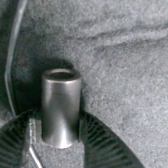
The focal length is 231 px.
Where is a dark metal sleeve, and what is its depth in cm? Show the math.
Pixel: (60, 104)
Edge pixels: (41, 108), (79, 108)
Apparent span = 79 - 41 = 38 px
Physical span ≈ 2.1 cm
Distance = focal length * physical span / apparent span = 231 * 2.1 / 38 = 12.8 cm
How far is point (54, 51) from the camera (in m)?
0.143
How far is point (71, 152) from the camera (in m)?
0.166
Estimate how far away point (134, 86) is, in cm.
15.0
